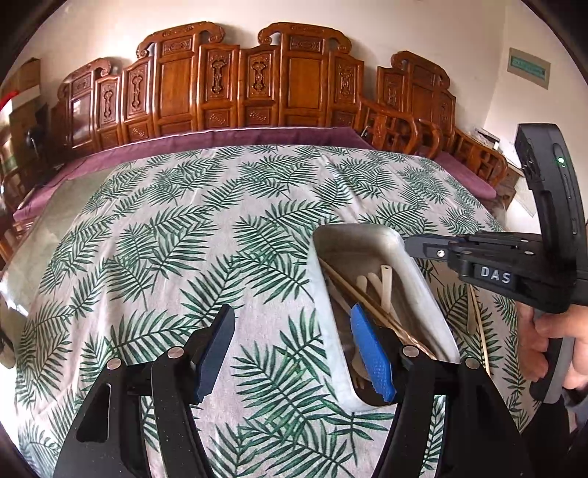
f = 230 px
[request] Which of the two, the spot at (371, 146) or the spot at (252, 442), is further from the camera?
[reply] spot at (371, 146)
[request] Next: the spot at (137, 99) or the spot at (302, 189), which is closer to the camera?
[reply] spot at (302, 189)
[request] How far into the scene is the spot at (313, 100), counting from the camera, in inches? A rough figure will do.
[reply] 41
[request] How far off is the spot at (334, 125) from whoever took this picture, in inches? A rough figure will do.
[reply] 45
[request] Estimate how far from the lens the spot at (204, 130) is. (in inches) A rough figure will do.
[reply] 41
